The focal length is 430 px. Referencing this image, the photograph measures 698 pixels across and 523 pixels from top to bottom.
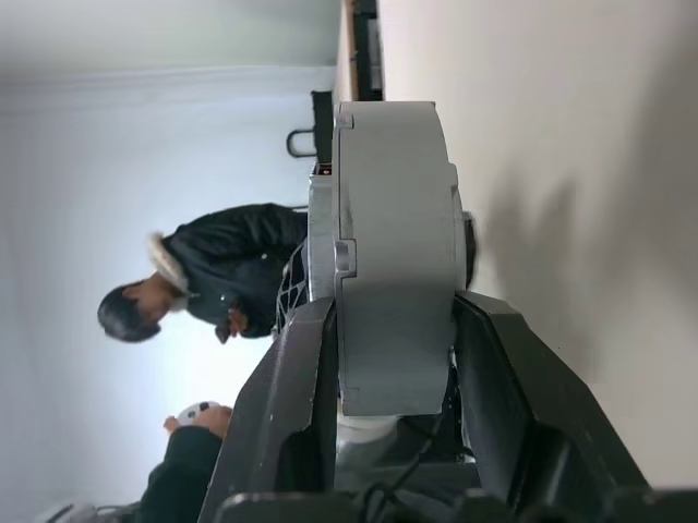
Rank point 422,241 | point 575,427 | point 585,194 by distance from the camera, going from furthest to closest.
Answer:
1. point 585,194
2. point 422,241
3. point 575,427

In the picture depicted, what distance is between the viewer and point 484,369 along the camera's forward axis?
0.076 meters

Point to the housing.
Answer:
(393,250)

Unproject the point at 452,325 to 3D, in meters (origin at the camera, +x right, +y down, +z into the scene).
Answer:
(0.024, 0.014, 0.095)

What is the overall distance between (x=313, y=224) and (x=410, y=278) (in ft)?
0.086

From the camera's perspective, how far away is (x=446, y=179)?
95 mm

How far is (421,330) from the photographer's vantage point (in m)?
0.095

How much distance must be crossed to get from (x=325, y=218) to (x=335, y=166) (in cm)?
1.2

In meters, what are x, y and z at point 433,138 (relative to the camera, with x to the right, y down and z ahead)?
(0.021, -0.029, 0.101)

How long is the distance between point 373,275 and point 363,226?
1.1 centimetres

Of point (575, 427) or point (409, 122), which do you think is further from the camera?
point (409, 122)

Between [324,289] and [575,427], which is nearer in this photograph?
[575,427]

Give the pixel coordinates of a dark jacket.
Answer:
(219,272)

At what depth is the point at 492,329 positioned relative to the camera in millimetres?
75

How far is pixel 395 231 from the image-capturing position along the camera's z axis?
3.60 inches

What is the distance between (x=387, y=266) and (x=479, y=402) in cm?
3.2

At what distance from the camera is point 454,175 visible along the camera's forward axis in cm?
9.5

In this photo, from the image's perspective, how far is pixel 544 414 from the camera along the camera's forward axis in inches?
2.41

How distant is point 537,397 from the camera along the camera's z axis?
0.063m
